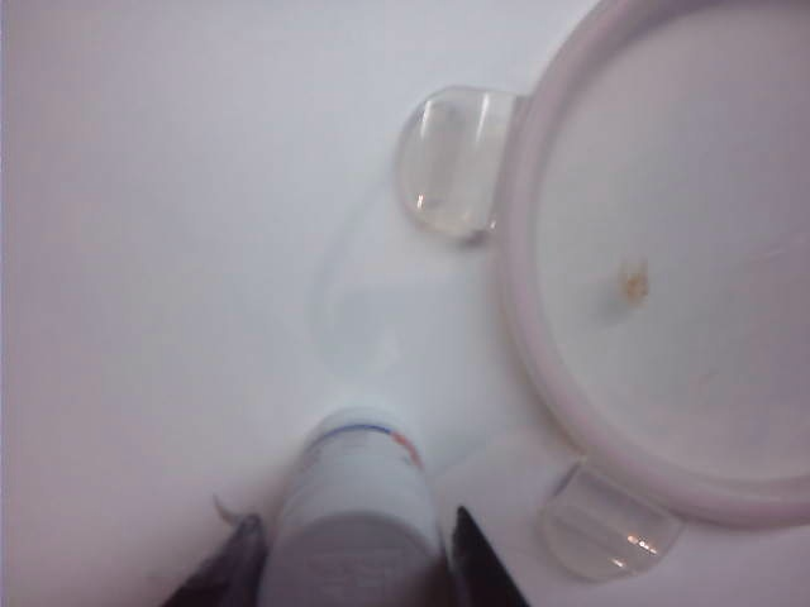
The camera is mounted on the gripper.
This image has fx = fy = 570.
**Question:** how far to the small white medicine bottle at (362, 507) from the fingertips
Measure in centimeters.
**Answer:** It's 0.4 cm.

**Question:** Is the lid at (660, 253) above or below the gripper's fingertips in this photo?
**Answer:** The lid at (660, 253) appears above the gripper's fingertips in the photo.

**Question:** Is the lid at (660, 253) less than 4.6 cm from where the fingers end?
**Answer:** no

